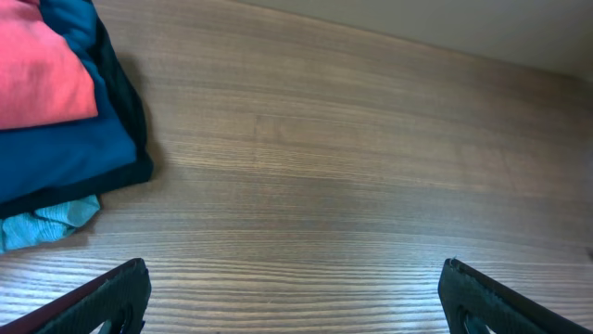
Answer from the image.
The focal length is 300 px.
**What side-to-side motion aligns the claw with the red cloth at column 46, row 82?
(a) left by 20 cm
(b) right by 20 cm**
(a) left by 20 cm

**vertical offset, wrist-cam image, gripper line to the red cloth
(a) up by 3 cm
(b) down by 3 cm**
(a) up by 3 cm

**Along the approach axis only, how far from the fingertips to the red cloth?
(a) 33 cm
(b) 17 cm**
(b) 17 cm

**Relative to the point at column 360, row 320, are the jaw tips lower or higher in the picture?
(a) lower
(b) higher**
(b) higher

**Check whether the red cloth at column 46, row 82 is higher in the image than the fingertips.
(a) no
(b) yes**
(b) yes

